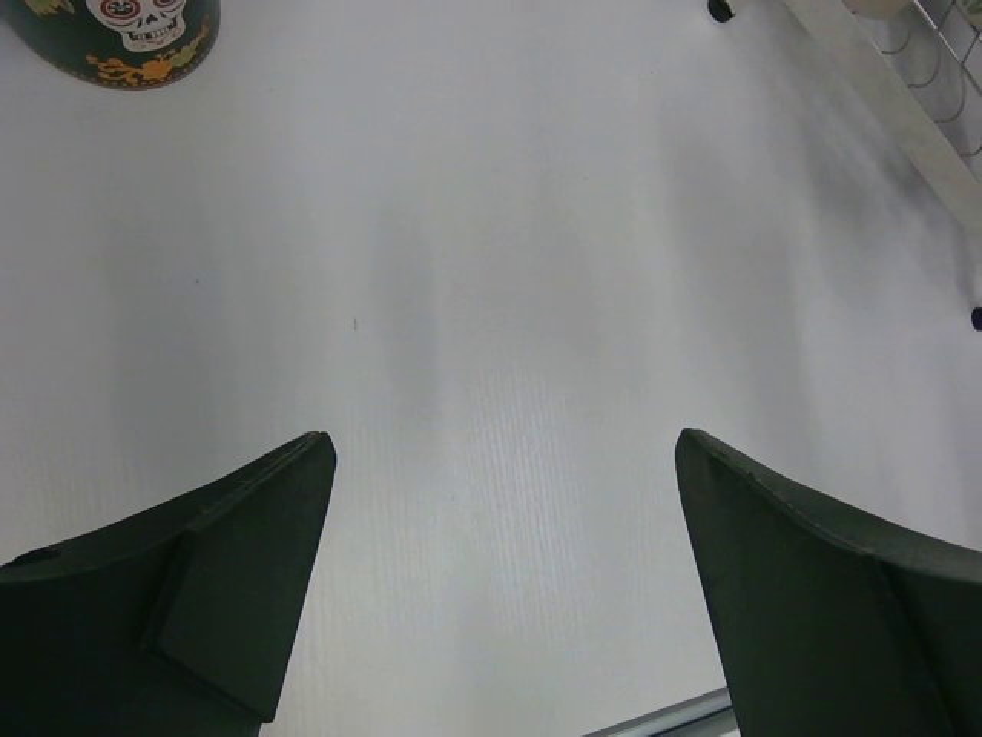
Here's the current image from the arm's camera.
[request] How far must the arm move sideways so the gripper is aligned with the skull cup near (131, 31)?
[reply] 16.9 cm left
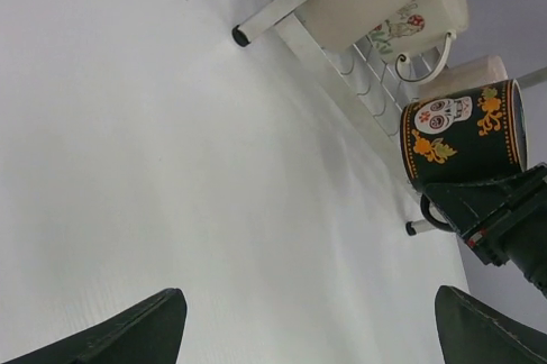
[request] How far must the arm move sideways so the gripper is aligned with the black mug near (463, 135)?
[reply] 15.0 cm right
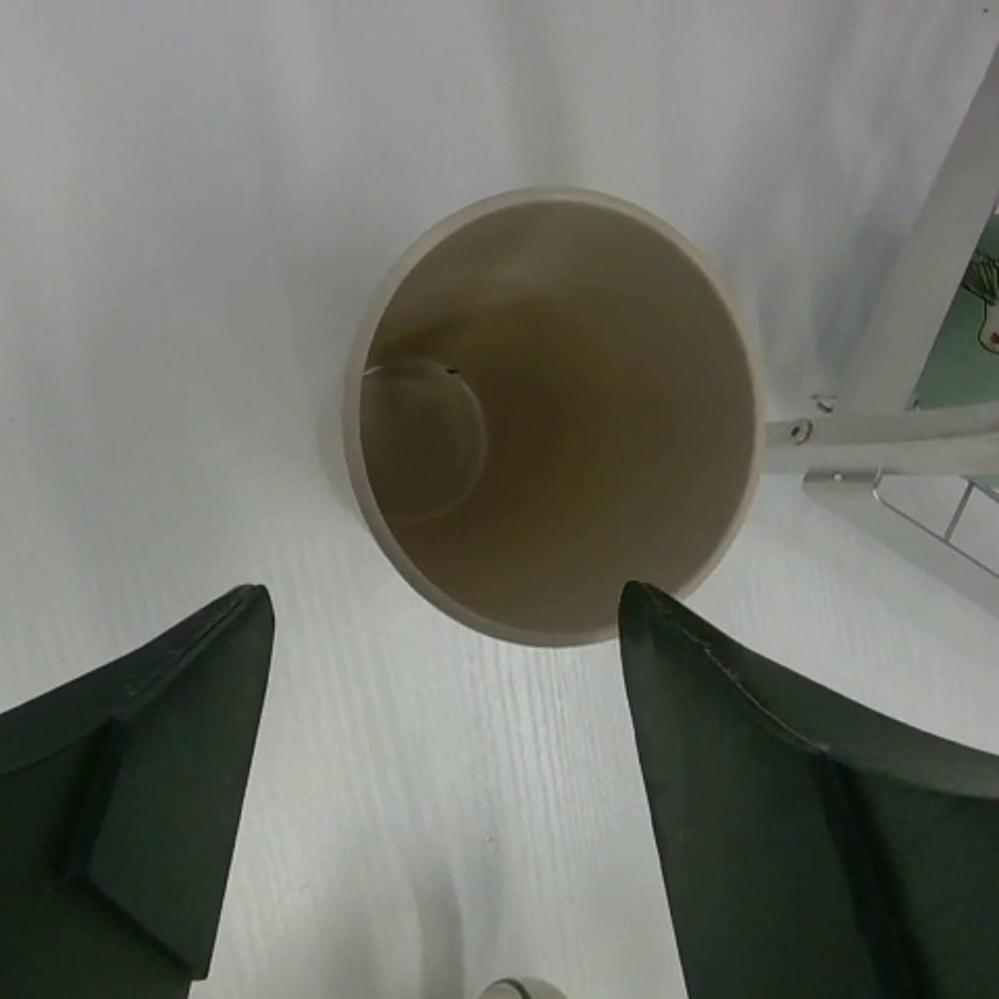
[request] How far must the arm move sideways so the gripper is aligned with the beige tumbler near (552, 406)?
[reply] 3.2 cm right
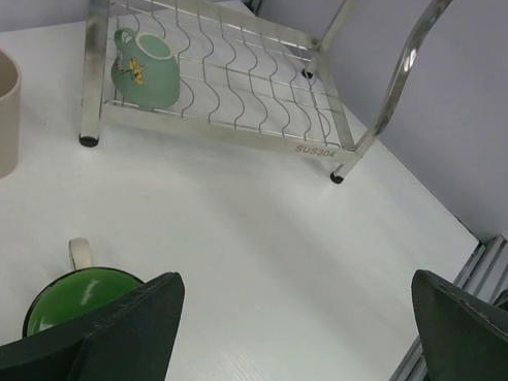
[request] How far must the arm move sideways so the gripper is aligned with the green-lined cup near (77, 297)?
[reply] 19.5 cm left
